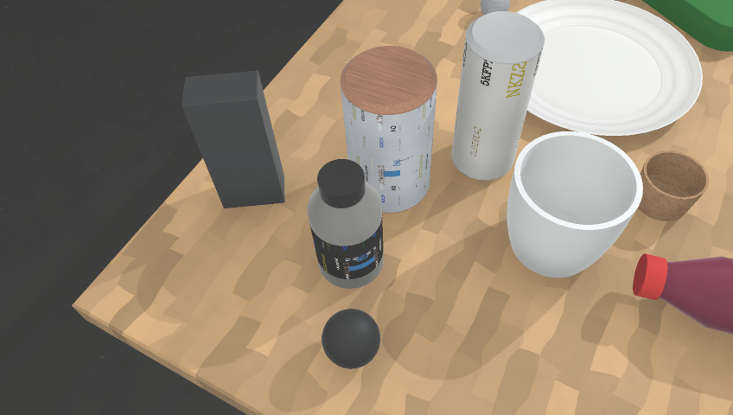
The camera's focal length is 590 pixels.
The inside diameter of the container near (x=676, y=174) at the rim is 4.3cm.
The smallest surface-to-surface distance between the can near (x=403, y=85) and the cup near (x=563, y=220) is 6.4cm.
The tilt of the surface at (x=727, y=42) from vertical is 0 degrees.
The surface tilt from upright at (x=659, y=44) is 71 degrees.
